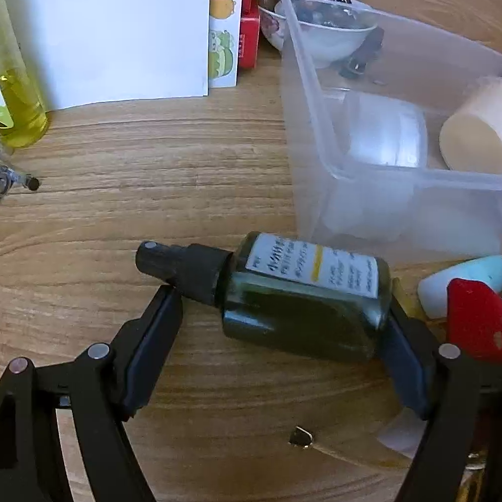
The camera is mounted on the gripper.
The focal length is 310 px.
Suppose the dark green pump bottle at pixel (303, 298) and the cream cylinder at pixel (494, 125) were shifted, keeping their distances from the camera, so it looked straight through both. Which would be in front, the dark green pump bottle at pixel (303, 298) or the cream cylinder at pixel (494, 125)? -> The dark green pump bottle
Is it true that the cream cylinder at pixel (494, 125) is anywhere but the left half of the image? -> Yes
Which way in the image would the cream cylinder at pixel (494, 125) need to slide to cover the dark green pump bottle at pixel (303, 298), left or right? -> Left
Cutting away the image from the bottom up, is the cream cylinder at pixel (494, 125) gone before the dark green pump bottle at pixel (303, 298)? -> No
